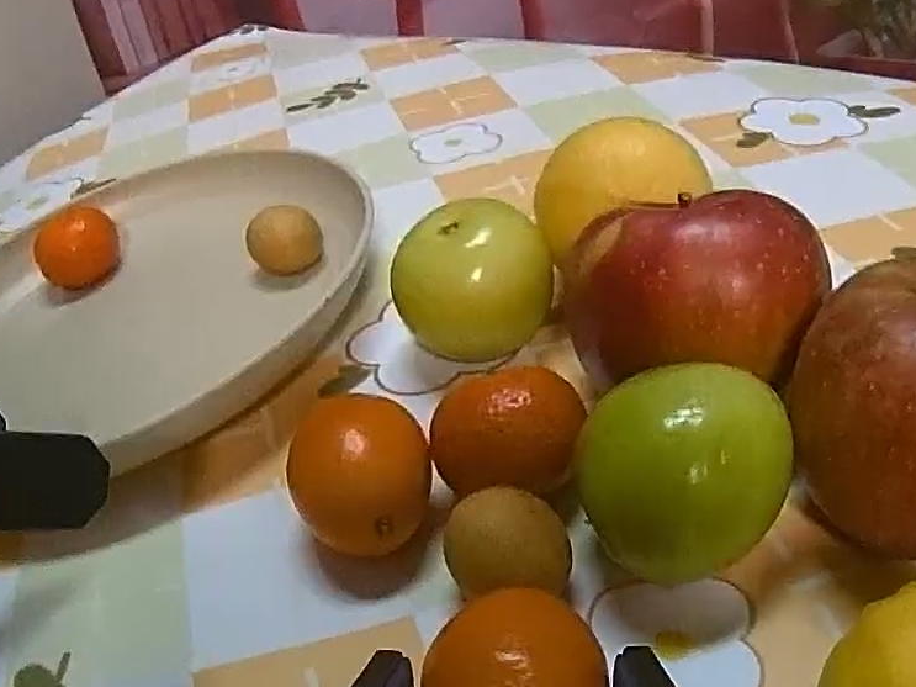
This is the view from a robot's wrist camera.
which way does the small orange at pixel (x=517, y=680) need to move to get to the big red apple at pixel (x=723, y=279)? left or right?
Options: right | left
right
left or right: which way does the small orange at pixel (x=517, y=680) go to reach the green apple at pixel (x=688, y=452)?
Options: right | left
right
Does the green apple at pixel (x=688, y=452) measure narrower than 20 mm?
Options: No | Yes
No
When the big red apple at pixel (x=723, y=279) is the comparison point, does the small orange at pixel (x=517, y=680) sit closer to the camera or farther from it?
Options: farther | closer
closer
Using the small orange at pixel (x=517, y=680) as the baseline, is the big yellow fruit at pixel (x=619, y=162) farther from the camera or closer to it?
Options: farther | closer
farther
